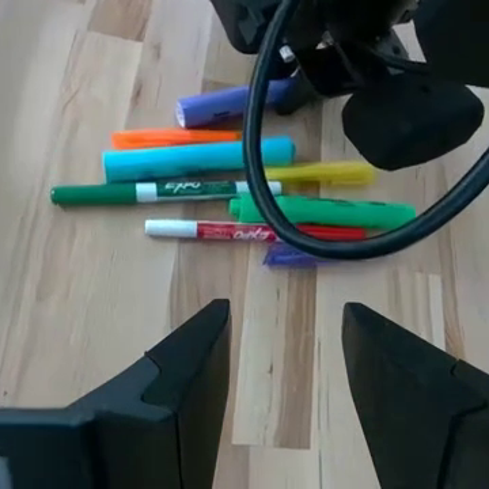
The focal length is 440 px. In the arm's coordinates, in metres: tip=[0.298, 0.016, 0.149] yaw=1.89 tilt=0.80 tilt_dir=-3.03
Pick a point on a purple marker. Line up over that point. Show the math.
Purple marker: at (212, 107)
Spot straight below the gripper: (221, 393)
Gap right in the image ≈ -0.015 m
Gap up in the image ≈ 0.171 m
Image right, in the arm's axes = (cos(yaw), sin(yaw)) = (cos(1.89), sin(1.89)) = (-0.314, 0.949)
Image up, in the arm's axes = (-sin(yaw), cos(yaw)) = (-0.949, -0.314)
Move = gap right × image right + gap up × image up = -0.015 × (-0.314, 0.949) + 0.171 × (-0.949, -0.314) = (-0.158, -0.068) m
New position = tip + move = (0.298, 0.016) + (-0.158, -0.068) = (0.140, -0.052) m
Distance to move = √((-0.158)² + (-0.068)²) = 0.172 m
Lined up before the move (within 0.02 m)? 0.172 ≥ 0.02, so no
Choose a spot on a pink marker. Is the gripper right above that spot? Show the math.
Pink marker: at (160, 228)
Spot straight below the gripper: (221, 393)
Gap right in the image ≈ -0.040 m
Gap up in the image ≈ 0.090 m
Image right, in the arm's axes = (cos(yaw), sin(yaw)) = (cos(1.89), sin(1.89)) = (-0.314, 0.949)
Image up, in the arm's axes = (-sin(yaw), cos(yaw)) = (-0.949, -0.314)
Move = gap right × image right + gap up × image up = -0.040 × (-0.314, 0.949) + 0.090 × (-0.949, -0.314) = (-0.073, -0.066) m
New position = tip + move = (0.298, 0.016) + (-0.073, -0.066) = (0.225, -0.050) m
Distance to move = √((-0.073)² + (-0.066)²) = 0.098 m
Lined up (within 0.02 m)? 0.098 ≥ 0.02, so no
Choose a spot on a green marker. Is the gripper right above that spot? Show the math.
Green marker: at (309, 211)
Spot straight below the gripper: (221, 393)
Gap right in the image ≈ 0.049 m
Gap up in the image ≈ 0.108 m
Image right, in the arm's axes = (cos(yaw), sin(yaw)) = (cos(1.89), sin(1.89)) = (-0.314, 0.949)
Image up, in the arm's axes = (-sin(yaw), cos(yaw)) = (-0.949, -0.314)
Move = gap right × image right + gap up × image up = 0.049 × (-0.314, 0.949) + 0.108 × (-0.949, -0.314) = (-0.118, 0.013) m
New position = tip + move = (0.298, 0.016) + (-0.118, 0.013) = (0.180, 0.029) m
Distance to move = √((-0.118)² + 0.013²) = 0.119 m
Lined up (within 0.02 m)? 0.119 ≥ 0.02, so no
